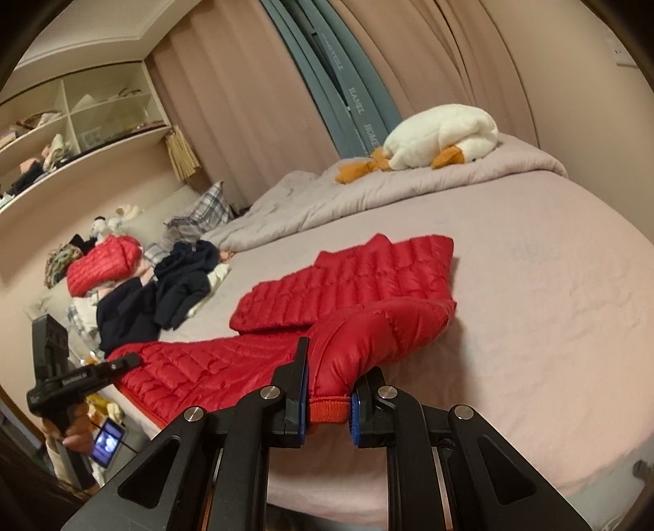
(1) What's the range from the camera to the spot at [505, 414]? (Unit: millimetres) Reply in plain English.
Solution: Relative to the camera, the spot at [505, 414] sits at a depth of 183 mm.
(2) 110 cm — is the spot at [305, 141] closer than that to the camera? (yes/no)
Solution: No.
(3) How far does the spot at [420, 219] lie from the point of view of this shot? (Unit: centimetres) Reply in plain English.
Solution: The estimated depth of the spot at [420, 219] from the camera is 63.5 cm.
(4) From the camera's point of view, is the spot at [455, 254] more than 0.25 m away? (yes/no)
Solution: Yes.
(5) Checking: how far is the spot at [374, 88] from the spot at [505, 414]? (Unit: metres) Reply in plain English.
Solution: Straight-line distance, the spot at [374, 88] to the spot at [505, 414]: 1.542 m.
